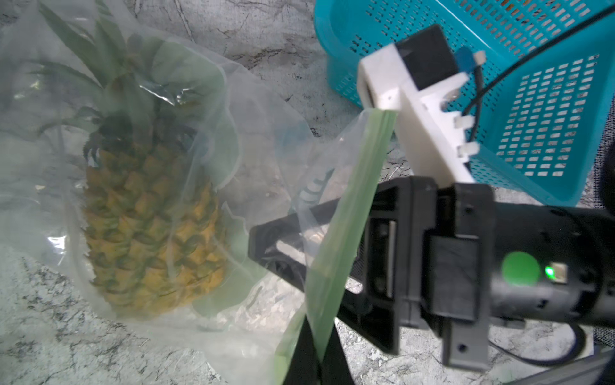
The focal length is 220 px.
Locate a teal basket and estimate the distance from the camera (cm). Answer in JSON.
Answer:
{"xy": [532, 100], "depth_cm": 31.5}

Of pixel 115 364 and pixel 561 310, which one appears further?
pixel 115 364

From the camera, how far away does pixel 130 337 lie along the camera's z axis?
22.6cm

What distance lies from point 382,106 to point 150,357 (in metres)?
0.319

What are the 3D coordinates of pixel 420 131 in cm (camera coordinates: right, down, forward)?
(5.5, -3.2, 11.3)

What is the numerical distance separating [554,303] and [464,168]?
2.57 inches

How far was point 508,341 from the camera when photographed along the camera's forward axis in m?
0.363

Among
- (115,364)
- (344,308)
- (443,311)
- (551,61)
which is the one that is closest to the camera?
(443,311)

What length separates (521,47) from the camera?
0.320m

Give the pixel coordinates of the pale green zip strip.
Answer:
[353,200]

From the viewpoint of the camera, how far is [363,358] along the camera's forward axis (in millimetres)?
64

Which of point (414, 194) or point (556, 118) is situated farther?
point (556, 118)

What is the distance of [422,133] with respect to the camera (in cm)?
11.2

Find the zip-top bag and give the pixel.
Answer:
[266,133]

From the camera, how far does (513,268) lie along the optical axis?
0.092 meters

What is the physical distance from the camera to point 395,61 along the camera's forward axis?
114 millimetres

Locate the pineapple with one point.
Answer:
[149, 227]

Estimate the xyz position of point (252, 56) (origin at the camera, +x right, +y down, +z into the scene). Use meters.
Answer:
(-0.073, -0.154, 0.254)

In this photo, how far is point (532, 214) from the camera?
99mm

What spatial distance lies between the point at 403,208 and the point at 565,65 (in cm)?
40.9

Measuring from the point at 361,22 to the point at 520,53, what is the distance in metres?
0.255
